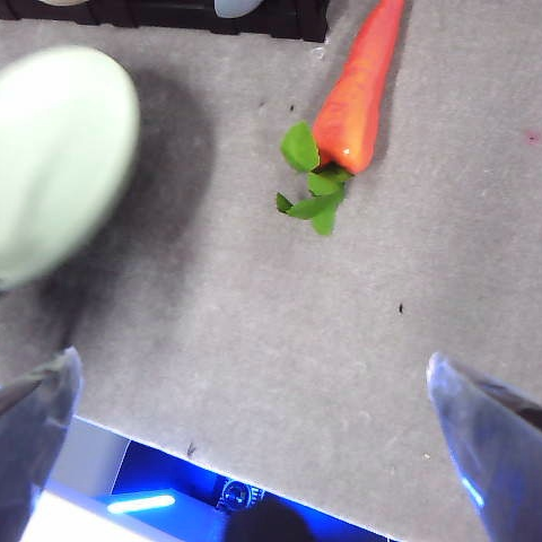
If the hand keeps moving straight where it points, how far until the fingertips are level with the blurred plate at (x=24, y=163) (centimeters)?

The blurred plate at (x=24, y=163) is 29 centimeters ahead.

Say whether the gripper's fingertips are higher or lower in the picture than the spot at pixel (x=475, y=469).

In the picture, the gripper's fingertips appear higher than the spot at pixel (x=475, y=469).

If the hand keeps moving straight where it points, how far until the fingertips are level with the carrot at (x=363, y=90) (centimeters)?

The carrot at (x=363, y=90) is 23 centimeters ahead.

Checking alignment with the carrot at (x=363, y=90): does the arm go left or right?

The carrot at (x=363, y=90)? right.

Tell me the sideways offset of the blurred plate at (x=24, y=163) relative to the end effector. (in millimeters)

184 millimeters left to line up with the blurred plate at (x=24, y=163).

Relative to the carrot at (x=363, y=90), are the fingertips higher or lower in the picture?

The fingertips are lower in the picture.

